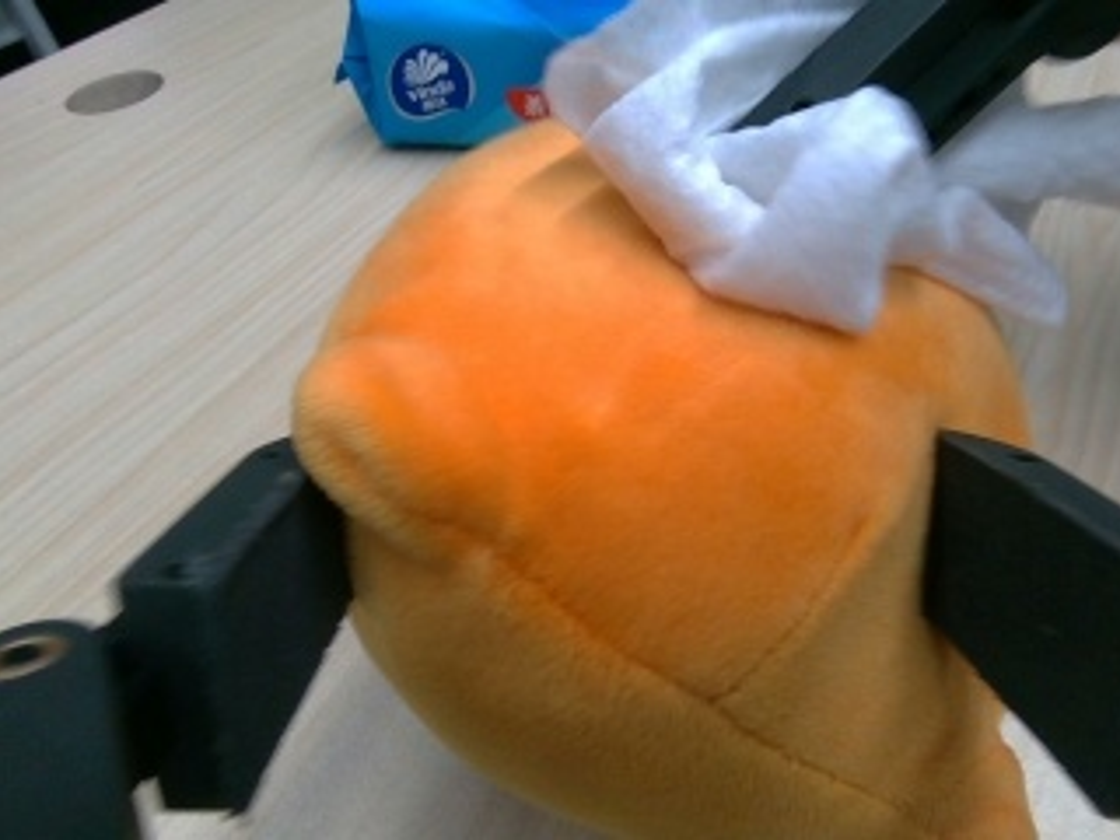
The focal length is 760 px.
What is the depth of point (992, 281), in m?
0.10
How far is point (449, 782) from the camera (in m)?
0.15
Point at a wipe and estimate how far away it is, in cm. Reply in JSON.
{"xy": [792, 204], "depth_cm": 8.3}
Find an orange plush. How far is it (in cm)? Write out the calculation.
Position in the image: (621, 456)
Endpoints: (320, 481), (929, 481)
Span in pixels = 929 − 320 = 609 px
Physical span ≈ 6.4 cm
Depth = focal length × physical span ÷ span in pixels = 760 × 6.4 ÷ 609 = 8.0 cm
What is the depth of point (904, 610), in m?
0.08
